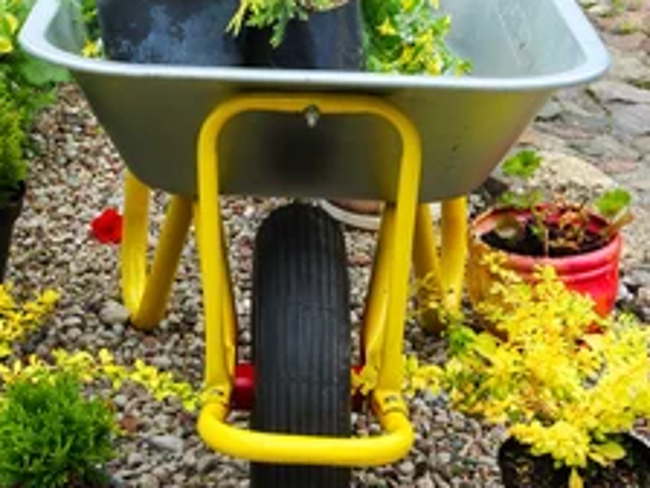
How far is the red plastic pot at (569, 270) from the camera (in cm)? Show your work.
Opposite edges: (468, 248), (619, 275)
True size ≈ 23.9 cm
Size in the image = sqrt((619 - 468)^2 + (275 - 248)^2) = 153 px
Focal length ≈ 2050 px
Depth = focal length * true size / size in the image = 2050 * 23.9 / 153 = 320.2 cm
